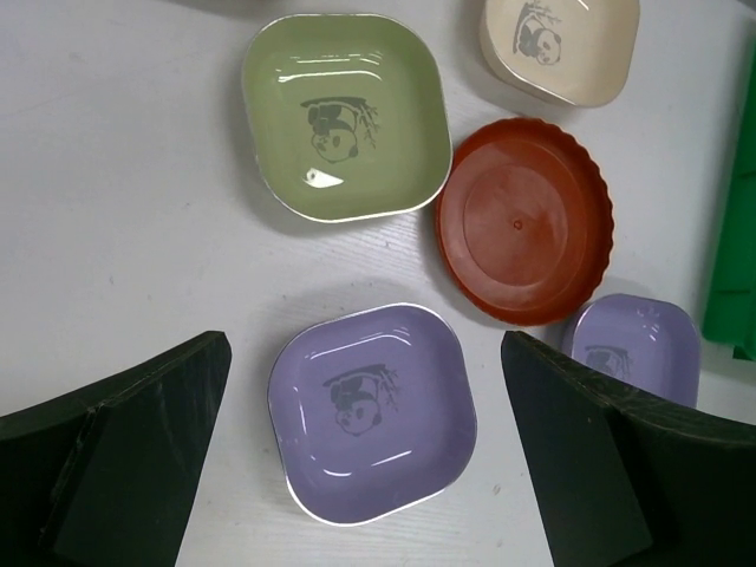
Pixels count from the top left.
Of the lavender plate at (371, 398) and the red plate at (523, 213), the object closer to the gripper's fingertips is the lavender plate.
Measured along the camera's axes, the move that sends the red plate at (523, 213) to where the light green plate at (345, 97) is comes to 15.0 cm to the left, 8.1 cm up and 4.6 cm back.
